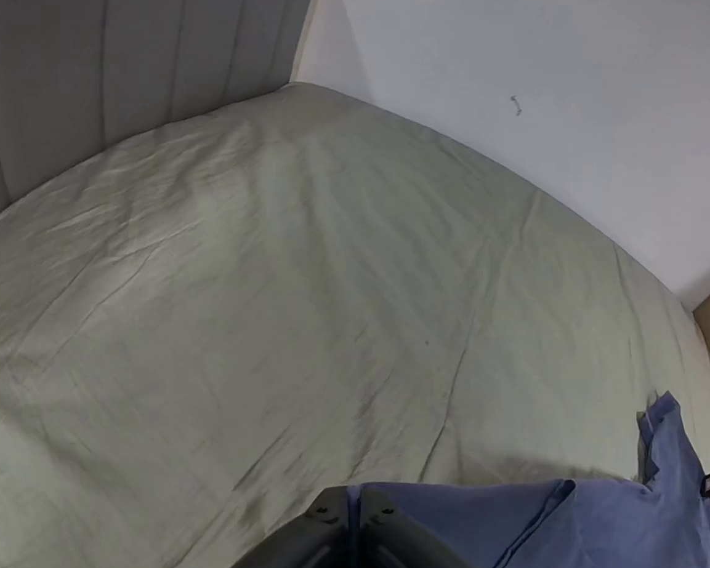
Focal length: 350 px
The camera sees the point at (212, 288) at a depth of 29.1 centimeters.
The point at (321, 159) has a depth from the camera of 53.2 centimeters.
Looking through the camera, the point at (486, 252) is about 48.3 centimeters away.
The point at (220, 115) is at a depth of 58.7 centimeters.
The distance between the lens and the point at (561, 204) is 84.7 centimeters.
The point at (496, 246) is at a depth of 50.9 centimeters.
